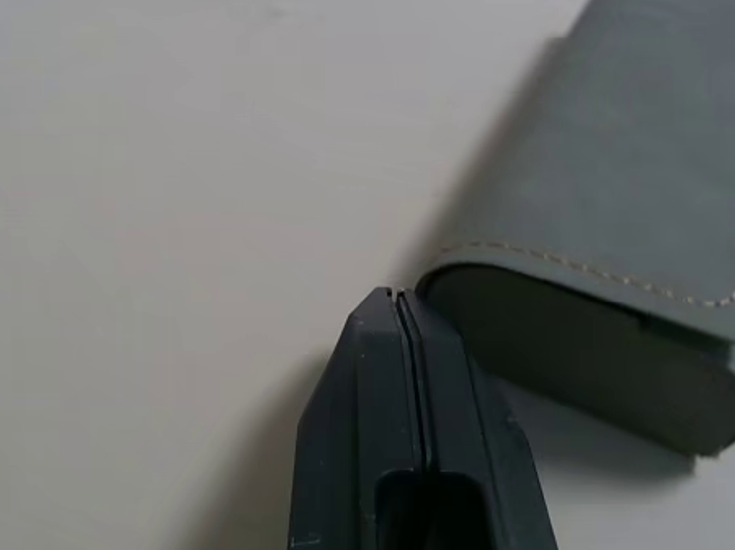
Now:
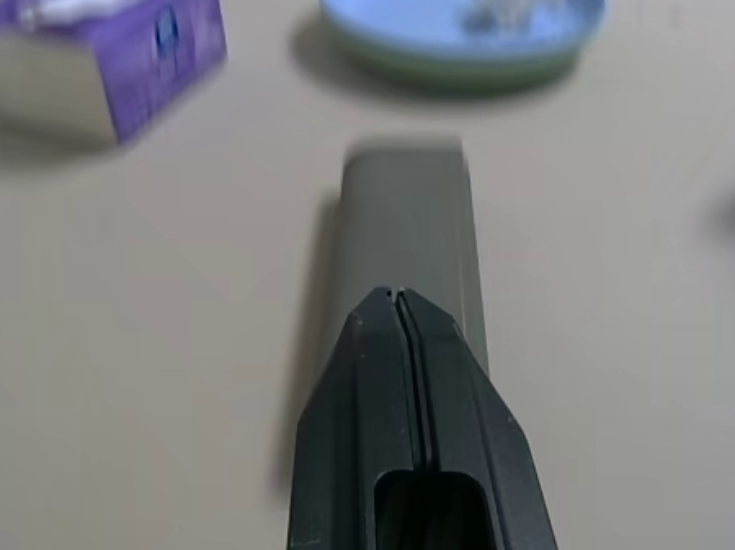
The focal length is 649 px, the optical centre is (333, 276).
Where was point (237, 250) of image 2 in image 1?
[449, 71]
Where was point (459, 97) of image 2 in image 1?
out of view
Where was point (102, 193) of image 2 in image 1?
out of view
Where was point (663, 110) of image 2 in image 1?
out of view
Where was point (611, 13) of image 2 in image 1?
out of view
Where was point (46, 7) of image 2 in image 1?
out of view
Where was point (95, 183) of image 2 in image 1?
out of view
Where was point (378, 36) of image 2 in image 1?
out of view
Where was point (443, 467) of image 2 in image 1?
on the gripper
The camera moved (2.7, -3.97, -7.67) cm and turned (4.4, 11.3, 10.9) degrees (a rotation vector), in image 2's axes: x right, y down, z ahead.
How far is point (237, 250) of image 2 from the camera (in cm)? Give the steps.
Match in image 1: (449, 71)
Lens distortion: small
Without the rotation = (449, 71) rotated by (-4.4, -11.3, -10.9) degrees = (285, 121)
Parallax in y = 121 - 250 = -129 px
Pixels from centre = 121 - 276 = -155 px
Depth = (focal length · move down - pixels from centre · move ahead) / parallax = (649 · (-3.97) - (-155) · (-7.67)) / (-129) = (-2576.53 - 1188.85) / (-129) = -3765.38 / (-129) = 29.2 cm
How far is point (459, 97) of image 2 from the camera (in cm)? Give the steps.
Match in image 1: out of view, so can't triangulate
Depth ≈ 39.4 cm
